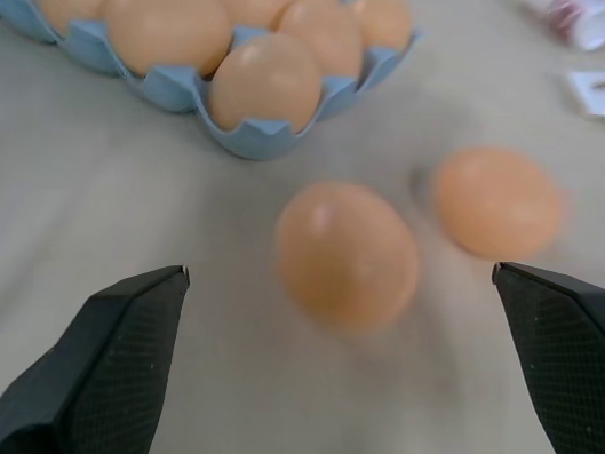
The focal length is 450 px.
Q1. Does the gap between the lens and the surface at (x=335, y=32) exceed 500 millimetres?
A: Yes B: No
A1. B

Q2. What's the as-the-crow-flies distance from the surface at (x=445, y=263) to the surface at (x=554, y=216)?
A: 13 millimetres B: 23 millimetres C: 41 millimetres
A2. C

Q3. What's the camera depth reading for the surface at (x=52, y=273)?
A: 66 millimetres B: 134 millimetres
A3. B

